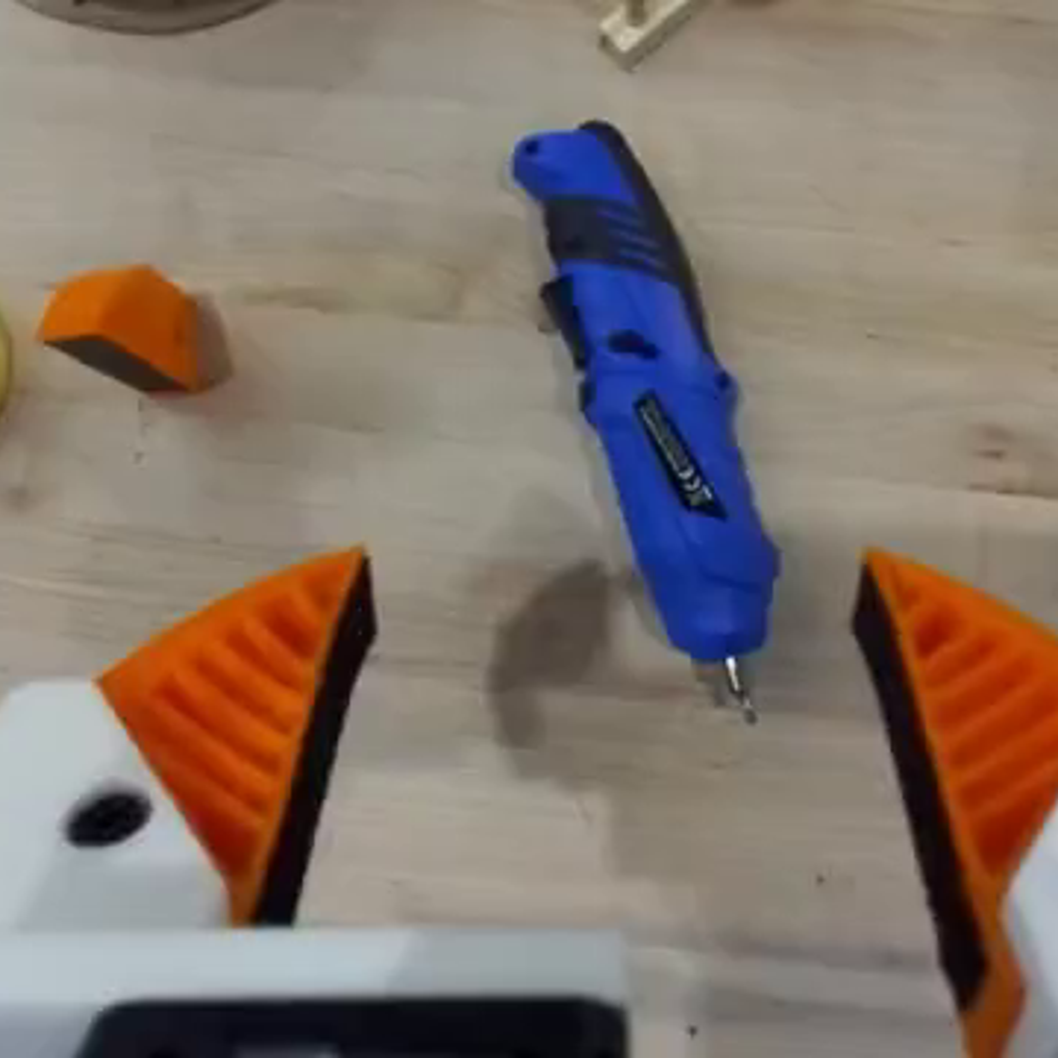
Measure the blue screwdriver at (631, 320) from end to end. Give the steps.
Physical span ≈ 19.9 cm
Edges: (565, 131), (748, 656)
Apparent span = √((748 − 565)² + (656 − 131)²) = 556 px
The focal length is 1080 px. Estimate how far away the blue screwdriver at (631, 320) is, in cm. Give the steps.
Distance = focal length × physical span / apparent span = 1080 × 19.9 / 556 = 38.7 cm
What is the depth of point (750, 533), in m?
0.370
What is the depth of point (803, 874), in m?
0.397
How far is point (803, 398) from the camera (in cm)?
41.5
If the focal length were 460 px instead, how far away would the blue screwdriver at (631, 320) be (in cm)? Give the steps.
Distance = focal length × physical span / apparent span = 460 × 19.9 / 556 = 16.5 cm
